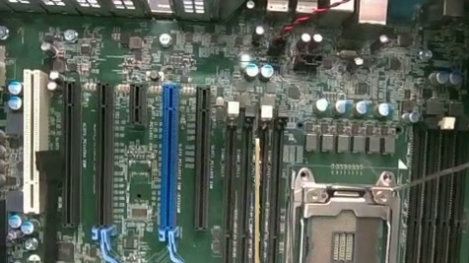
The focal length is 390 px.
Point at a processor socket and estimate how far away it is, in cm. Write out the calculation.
Pixel: (341, 262)
Endpoints: (287, 243), (397, 247)
Span in pixels = √((397 − 287)² + (247 − 243)²) = 110 px
True span ≈ 7.6 cm
Depth = focal length × true span ÷ span in pixels = 390 × 7.6 ÷ 110 = 26.9 cm
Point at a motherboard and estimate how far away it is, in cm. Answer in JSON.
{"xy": [237, 154], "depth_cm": 25.2}
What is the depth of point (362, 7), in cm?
22.3
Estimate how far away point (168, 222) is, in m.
0.245
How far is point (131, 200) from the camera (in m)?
0.251
